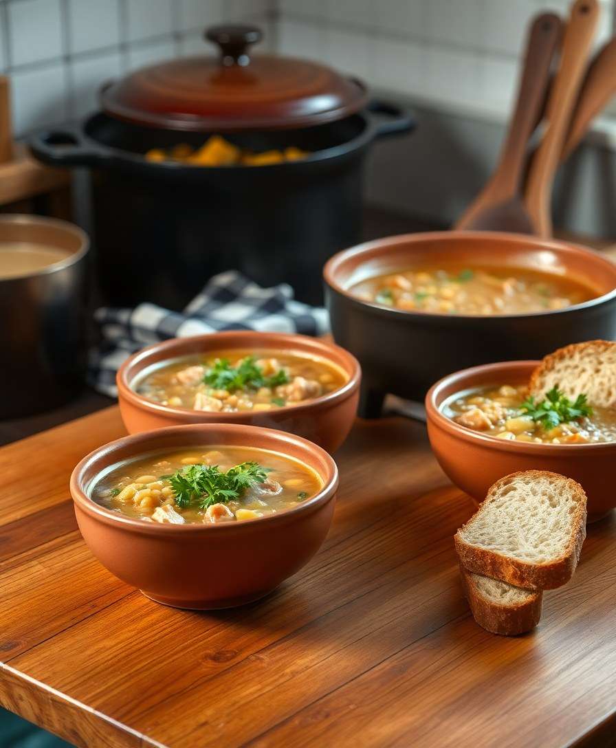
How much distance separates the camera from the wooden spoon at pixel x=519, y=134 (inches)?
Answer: Roughly 70.6 inches from the viewpoint.
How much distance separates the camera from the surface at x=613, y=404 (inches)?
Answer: Roughly 51.1 inches from the viewpoint.
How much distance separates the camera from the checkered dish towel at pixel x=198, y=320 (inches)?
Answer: Roughly 63.6 inches from the viewpoint.
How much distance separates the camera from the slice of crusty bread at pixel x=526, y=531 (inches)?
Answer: Roughly 47.7 inches from the viewpoint.
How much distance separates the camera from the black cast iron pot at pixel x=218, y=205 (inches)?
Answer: Roughly 65.1 inches from the viewpoint.
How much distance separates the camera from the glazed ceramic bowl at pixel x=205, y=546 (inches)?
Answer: Roughly 45.4 inches from the viewpoint.
